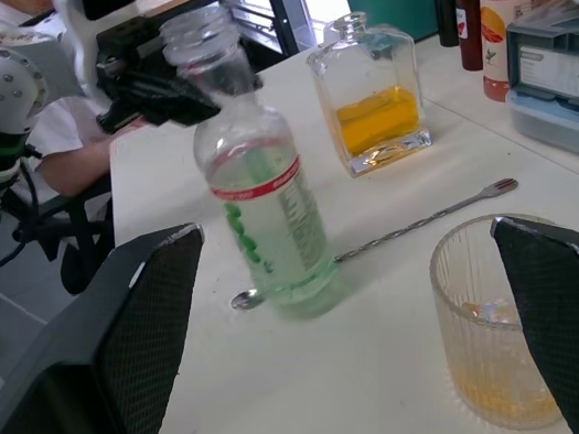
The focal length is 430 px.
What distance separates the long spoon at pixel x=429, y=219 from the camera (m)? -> 0.356m
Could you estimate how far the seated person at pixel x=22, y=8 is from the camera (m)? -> 0.899m
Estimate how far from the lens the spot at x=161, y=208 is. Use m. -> 0.501m
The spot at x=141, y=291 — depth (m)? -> 0.069m
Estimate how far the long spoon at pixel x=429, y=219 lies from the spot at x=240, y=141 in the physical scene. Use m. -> 0.186m
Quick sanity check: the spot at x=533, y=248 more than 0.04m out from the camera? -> yep
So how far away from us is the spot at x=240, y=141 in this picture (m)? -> 0.248m
